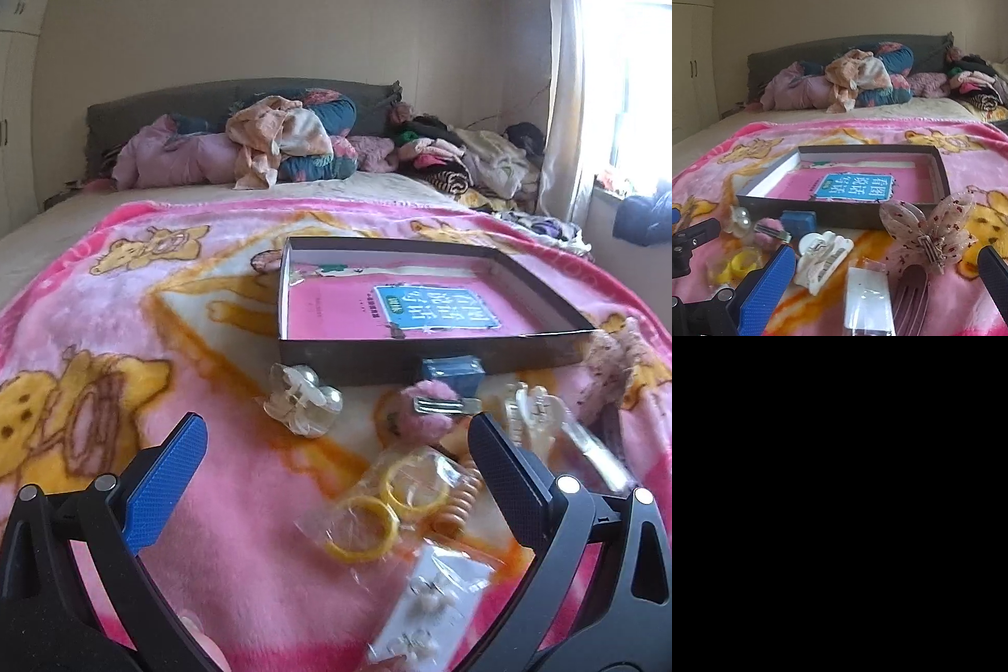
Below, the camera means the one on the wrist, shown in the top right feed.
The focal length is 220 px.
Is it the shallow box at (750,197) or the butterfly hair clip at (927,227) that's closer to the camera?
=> the butterfly hair clip
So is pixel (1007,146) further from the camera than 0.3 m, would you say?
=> yep
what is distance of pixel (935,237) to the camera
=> around 0.173 m
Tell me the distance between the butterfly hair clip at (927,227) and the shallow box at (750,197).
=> around 0.237 m
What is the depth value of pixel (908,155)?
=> around 0.438 m
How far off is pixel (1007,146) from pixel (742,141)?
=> around 0.837 m
